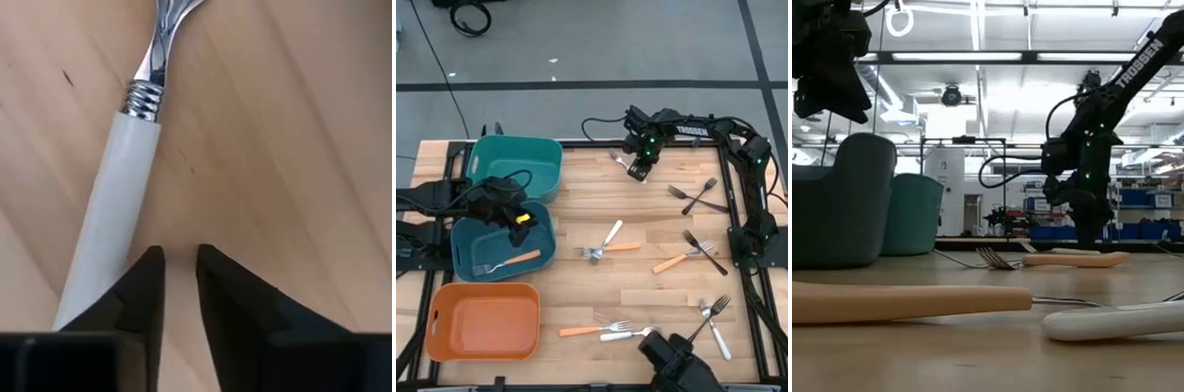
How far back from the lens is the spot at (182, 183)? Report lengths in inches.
Around 4.2 inches
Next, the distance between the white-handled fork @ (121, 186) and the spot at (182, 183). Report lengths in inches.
Around 0.7 inches
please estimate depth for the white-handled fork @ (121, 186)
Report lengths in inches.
Around 3.9 inches
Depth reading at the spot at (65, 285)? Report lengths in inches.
Around 4.4 inches
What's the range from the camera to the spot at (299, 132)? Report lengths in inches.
Around 4.1 inches
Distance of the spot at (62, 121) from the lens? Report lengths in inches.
Around 4.0 inches
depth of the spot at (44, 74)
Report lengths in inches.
Around 3.9 inches
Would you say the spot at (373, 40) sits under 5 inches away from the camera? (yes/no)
Yes
